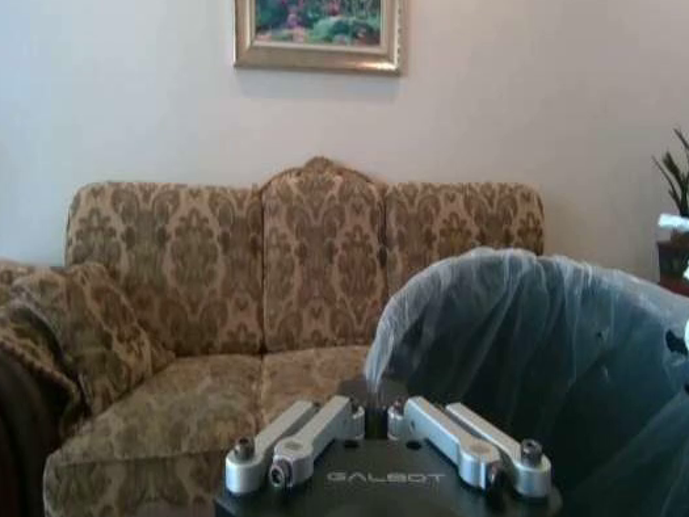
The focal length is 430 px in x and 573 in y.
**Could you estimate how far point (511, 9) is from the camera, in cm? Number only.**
217.9

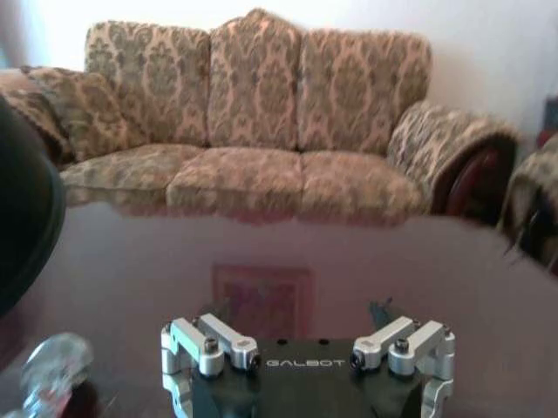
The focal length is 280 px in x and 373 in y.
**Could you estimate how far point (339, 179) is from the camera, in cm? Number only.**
120.1

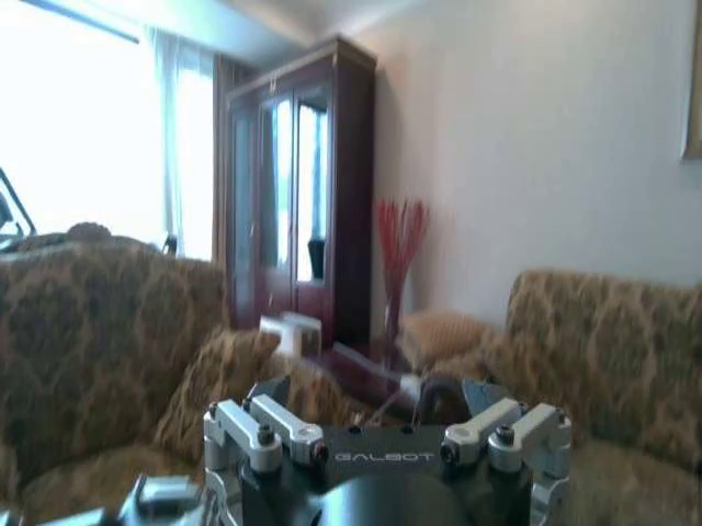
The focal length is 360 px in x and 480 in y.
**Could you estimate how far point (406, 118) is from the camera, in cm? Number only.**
261.0

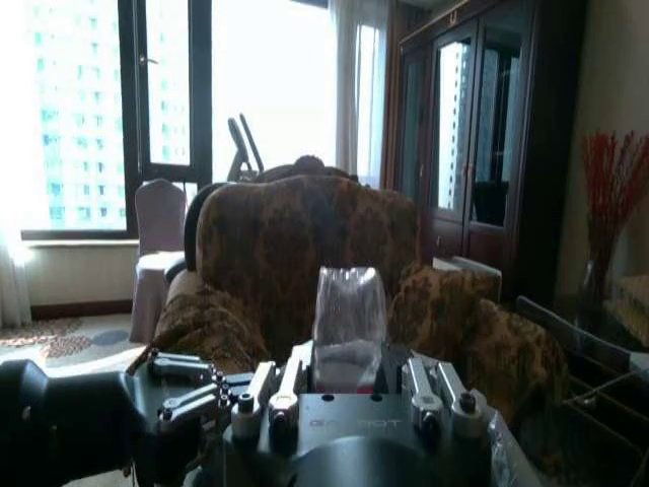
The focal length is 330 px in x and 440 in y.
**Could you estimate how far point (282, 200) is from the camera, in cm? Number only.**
133.7

